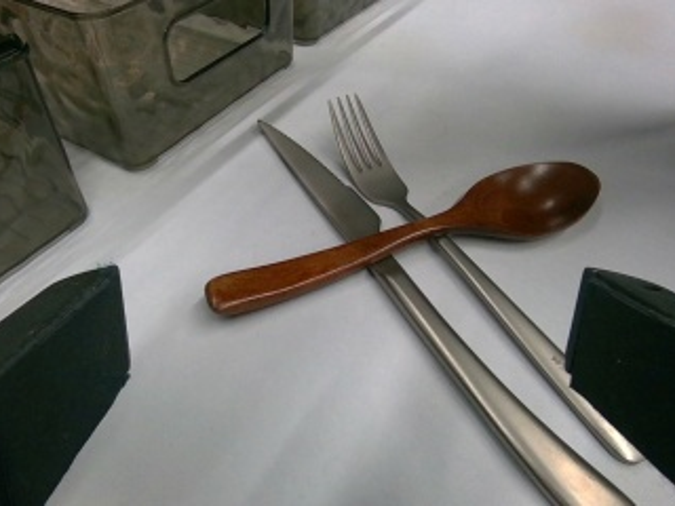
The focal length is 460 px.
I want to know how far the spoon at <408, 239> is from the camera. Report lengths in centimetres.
19cm
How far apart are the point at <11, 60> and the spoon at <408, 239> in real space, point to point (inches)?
6in
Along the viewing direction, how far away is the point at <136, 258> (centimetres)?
19cm
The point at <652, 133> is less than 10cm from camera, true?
no
